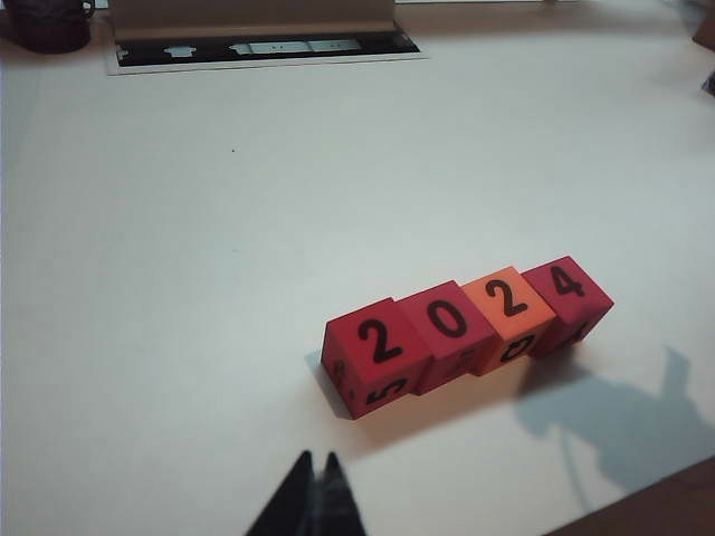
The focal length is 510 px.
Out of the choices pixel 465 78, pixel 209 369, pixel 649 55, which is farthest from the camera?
pixel 649 55

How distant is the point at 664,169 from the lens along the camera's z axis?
592mm

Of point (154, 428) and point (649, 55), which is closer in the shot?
point (154, 428)

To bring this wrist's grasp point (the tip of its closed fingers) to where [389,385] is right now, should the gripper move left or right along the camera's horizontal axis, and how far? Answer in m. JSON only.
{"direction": "right", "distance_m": 0.024}

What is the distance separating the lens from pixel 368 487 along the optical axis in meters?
0.312

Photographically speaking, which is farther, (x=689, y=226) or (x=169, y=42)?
(x=169, y=42)

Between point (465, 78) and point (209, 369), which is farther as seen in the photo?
point (465, 78)

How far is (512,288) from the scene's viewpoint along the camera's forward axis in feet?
1.210

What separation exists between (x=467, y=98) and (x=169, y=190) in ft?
1.233

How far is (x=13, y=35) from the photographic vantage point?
57.3 centimetres

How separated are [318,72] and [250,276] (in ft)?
1.084

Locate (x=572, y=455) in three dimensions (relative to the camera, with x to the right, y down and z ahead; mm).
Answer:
(139, 126, 345)

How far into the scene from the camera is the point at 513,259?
460mm

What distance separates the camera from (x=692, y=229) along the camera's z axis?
1.728 feet

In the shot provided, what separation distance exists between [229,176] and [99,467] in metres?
0.270

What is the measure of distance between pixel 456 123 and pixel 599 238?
20.8 centimetres

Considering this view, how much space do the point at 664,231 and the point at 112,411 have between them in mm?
517

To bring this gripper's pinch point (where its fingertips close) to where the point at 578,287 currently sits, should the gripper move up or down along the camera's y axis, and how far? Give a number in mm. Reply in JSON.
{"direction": "up", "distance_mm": 24}

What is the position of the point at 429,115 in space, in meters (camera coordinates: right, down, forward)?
(0.073, -0.180, 0.592)

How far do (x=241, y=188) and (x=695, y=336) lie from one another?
41.7 centimetres

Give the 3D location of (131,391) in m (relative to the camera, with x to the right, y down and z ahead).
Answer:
(-0.152, 0.079, 0.329)

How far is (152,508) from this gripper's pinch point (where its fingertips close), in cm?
24.3

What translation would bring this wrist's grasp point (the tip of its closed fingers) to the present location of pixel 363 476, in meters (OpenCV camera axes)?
(0.007, 0.091, 0.221)

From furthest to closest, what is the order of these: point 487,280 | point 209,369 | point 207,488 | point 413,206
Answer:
point 413,206
point 487,280
point 209,369
point 207,488

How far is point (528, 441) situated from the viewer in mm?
347

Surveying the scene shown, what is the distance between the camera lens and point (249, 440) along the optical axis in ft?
1.050

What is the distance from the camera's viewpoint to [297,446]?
0.322 m
